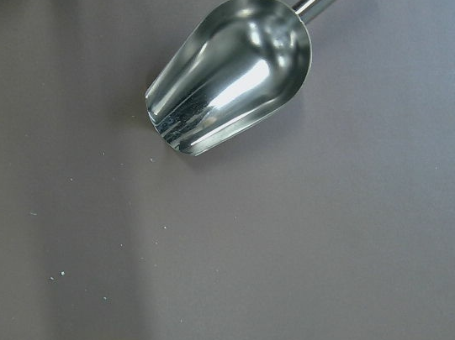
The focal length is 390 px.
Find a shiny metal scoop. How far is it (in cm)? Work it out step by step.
Pixel: (231, 74)
Opposite edges: (219, 6), (300, 87)
Size in the image = √((300 − 219)² + (87 − 6)²) = 115 px
Physical size ≈ 9.3 cm
Depth = focal length × physical size ÷ size in the image = 390 × 9.3 ÷ 115 = 31.5 cm
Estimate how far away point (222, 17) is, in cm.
31.7
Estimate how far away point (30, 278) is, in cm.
35.6
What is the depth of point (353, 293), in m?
0.35
